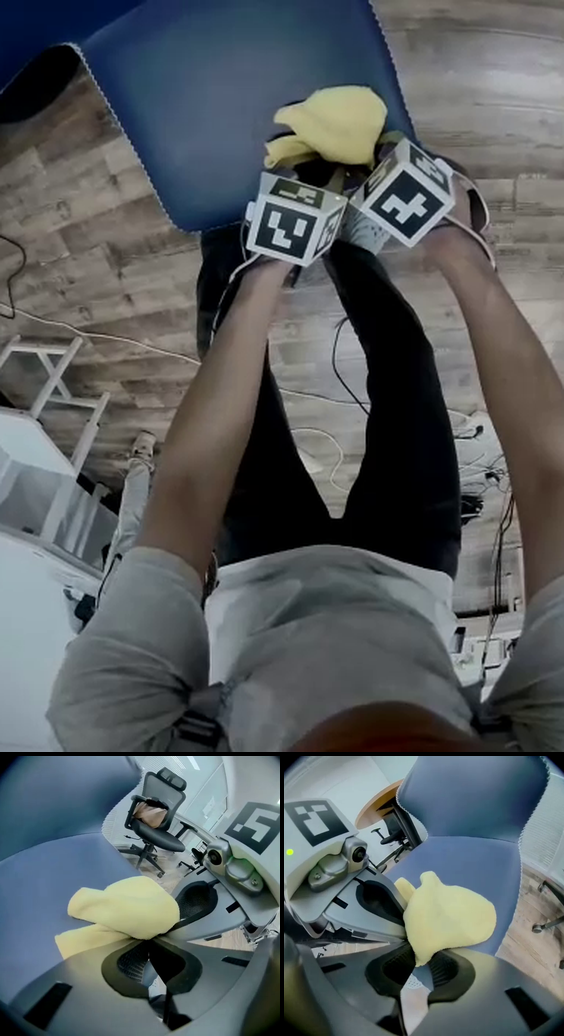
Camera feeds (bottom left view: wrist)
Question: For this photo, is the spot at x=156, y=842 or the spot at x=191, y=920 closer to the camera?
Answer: The spot at x=191, y=920

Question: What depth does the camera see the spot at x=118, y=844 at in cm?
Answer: 101.2cm

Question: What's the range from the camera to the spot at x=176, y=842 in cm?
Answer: 60.4cm

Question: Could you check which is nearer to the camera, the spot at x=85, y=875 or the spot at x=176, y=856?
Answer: The spot at x=85, y=875

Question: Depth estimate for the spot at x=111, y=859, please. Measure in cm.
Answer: 18.7cm

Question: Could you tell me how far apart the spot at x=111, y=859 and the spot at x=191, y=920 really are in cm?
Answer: 20.3cm

